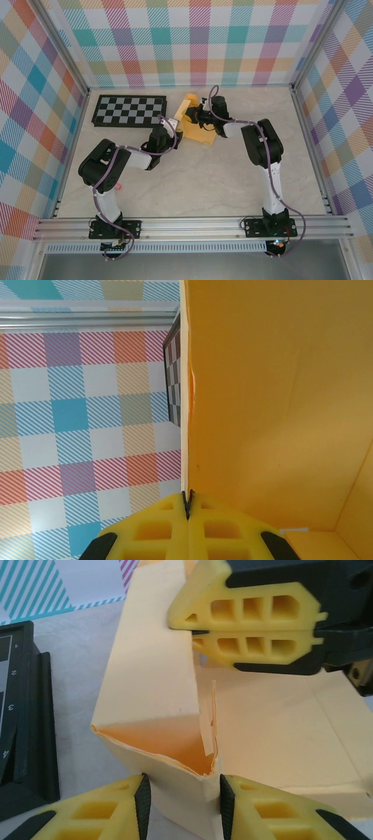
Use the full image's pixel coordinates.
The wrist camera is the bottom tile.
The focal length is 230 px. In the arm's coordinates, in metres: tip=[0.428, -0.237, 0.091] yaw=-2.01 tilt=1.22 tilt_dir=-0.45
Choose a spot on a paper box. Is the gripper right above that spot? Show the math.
Paper box: at (158, 676)
Going straight down, the gripper lands at: (185, 787)
Offset right in the picture: about -0.010 m
Offset up in the picture: about 0.029 m
Picture right, in the arm's axes = (cos(yaw), sin(yaw)) = (cos(-2.01), sin(-2.01)) = (-0.425, -0.905)
Picture up, in the arm's axes = (-sin(yaw), cos(yaw)) = (0.905, -0.425)
Move = offset right * picture right + offset up * picture up = -0.010 * (-0.425, -0.905) + 0.029 * (0.905, -0.425) = (0.030, -0.003) m
Goal = tip + move = (0.428, -0.237) + (0.030, -0.003) = (0.458, -0.240) m
Length of the move = sqrt(0.030^2 + (-0.003)^2) = 0.030 m
Lined up (within 0.02 m)? 0.030 >= 0.02, so no
